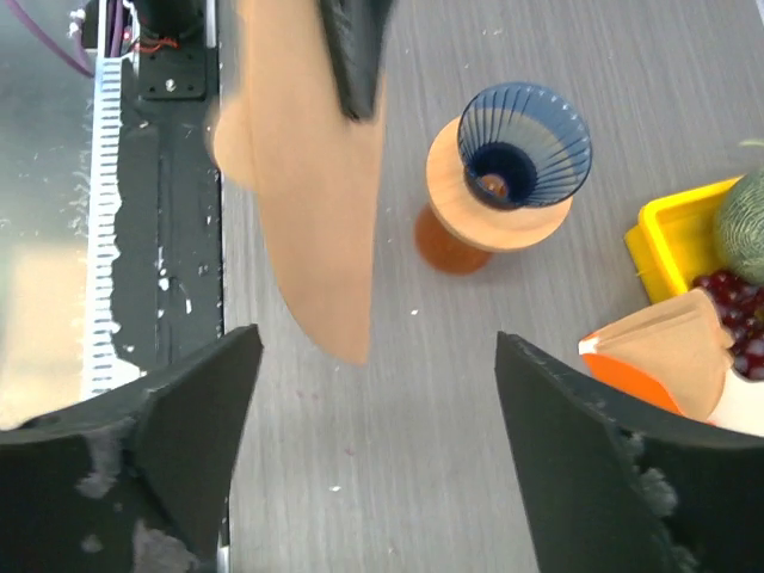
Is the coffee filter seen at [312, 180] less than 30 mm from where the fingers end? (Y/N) N
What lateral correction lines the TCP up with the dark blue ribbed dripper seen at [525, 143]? Right: 114 mm
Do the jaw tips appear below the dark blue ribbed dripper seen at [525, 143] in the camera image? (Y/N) Y
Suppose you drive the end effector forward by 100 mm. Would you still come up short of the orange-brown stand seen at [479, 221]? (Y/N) Y
